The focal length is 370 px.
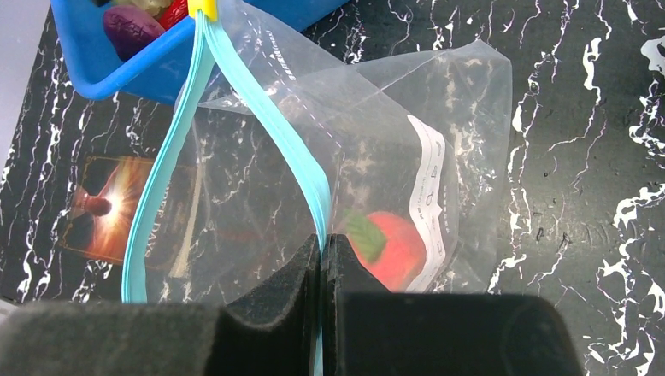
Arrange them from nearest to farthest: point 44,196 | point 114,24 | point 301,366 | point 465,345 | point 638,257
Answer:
point 465,345 < point 301,366 < point 638,257 < point 114,24 < point 44,196

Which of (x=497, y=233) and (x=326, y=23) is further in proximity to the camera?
(x=326, y=23)

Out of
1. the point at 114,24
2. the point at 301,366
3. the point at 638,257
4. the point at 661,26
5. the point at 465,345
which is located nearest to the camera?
the point at 465,345

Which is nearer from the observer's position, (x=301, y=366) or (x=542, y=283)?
(x=301, y=366)

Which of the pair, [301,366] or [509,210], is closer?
[301,366]

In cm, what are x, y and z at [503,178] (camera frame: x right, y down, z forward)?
(16.8, -1.0, 35.7)

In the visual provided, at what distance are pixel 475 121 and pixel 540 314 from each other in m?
0.36

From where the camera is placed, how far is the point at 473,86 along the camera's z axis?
372 mm

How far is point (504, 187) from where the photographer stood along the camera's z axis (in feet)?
1.17

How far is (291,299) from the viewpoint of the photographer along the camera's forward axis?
8.1cm

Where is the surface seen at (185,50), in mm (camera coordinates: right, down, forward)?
(-150, -139, 383)

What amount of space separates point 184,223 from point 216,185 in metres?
0.06

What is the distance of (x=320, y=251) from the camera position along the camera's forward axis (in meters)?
0.13

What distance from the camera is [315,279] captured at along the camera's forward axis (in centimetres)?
11.9

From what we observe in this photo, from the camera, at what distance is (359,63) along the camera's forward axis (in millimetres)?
428

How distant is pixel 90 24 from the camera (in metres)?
0.46

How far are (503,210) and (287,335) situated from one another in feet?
1.10

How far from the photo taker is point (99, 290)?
0.51 m

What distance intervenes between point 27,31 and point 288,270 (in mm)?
796

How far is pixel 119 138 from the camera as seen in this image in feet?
1.78

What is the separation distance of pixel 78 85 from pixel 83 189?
20.5cm

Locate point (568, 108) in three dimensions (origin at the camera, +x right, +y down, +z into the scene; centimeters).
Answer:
(22.7, -7.6, 34.8)

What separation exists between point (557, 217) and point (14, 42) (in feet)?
2.77
